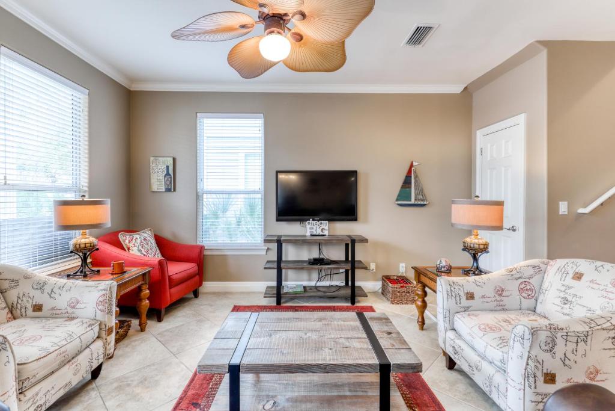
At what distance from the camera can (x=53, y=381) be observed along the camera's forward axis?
4.80 ft

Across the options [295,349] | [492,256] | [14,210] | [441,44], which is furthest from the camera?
[492,256]

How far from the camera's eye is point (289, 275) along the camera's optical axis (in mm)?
3623

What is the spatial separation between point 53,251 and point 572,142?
4769 millimetres

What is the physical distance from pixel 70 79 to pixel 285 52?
2.46m

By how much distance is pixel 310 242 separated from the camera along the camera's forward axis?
3.21m

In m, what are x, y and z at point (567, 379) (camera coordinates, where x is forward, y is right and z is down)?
(1.25, 1.17, 0.78)

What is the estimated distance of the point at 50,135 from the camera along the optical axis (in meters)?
2.44

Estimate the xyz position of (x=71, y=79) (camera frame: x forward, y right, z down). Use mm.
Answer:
(2623, -2227, -1186)

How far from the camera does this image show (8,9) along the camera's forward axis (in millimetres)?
2033

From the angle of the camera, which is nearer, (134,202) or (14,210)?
(14,210)

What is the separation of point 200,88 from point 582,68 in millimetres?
3965

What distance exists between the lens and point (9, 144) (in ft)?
6.86

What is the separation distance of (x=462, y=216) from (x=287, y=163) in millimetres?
2066

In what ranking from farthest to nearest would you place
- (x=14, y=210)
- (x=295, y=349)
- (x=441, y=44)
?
(x=441, y=44)
(x=14, y=210)
(x=295, y=349)

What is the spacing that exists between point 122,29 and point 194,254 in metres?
2.28

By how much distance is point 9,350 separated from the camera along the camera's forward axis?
3.98 ft

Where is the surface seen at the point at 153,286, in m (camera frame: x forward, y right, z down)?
(2.66, -1.48, 0.77)

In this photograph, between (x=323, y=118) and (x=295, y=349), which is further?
(x=323, y=118)

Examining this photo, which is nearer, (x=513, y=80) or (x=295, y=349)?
(x=295, y=349)

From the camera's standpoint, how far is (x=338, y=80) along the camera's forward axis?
3.35 m

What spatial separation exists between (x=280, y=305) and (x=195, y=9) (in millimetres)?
2822

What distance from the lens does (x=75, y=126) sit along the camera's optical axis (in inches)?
106
